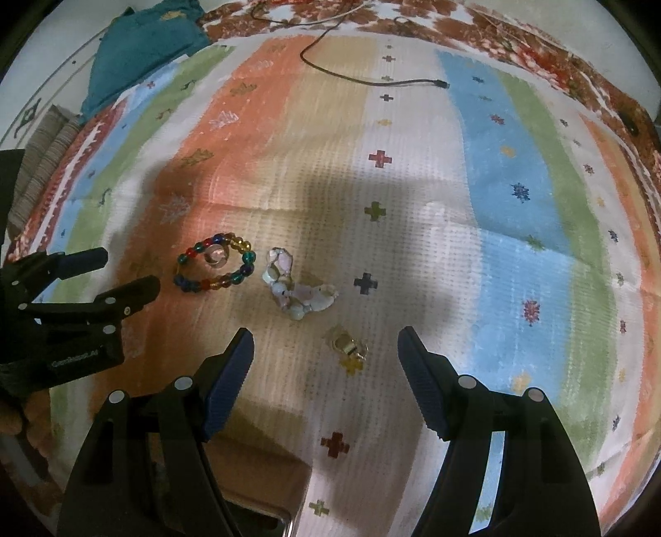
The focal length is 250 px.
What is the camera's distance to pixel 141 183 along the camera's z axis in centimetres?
21.9

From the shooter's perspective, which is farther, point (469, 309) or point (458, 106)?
point (458, 106)

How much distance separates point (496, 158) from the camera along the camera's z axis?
19.8 cm

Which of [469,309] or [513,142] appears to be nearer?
[469,309]

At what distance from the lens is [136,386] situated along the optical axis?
0.494 ft

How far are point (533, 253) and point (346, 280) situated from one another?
161 mm

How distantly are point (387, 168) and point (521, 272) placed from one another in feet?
0.46

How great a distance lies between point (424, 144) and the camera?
207mm

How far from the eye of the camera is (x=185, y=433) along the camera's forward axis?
0.168 feet

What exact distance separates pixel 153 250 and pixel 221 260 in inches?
3.09

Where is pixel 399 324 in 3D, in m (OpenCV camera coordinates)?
(0.046, 0.035, 0.160)

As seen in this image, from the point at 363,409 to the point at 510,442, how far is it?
10.4cm

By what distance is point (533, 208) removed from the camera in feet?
0.58

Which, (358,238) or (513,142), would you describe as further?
(513,142)

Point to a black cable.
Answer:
(372, 84)

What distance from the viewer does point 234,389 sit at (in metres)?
0.09

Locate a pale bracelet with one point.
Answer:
(298, 289)

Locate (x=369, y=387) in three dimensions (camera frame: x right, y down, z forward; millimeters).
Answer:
(25, 74, 149)

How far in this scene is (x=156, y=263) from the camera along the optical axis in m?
0.19
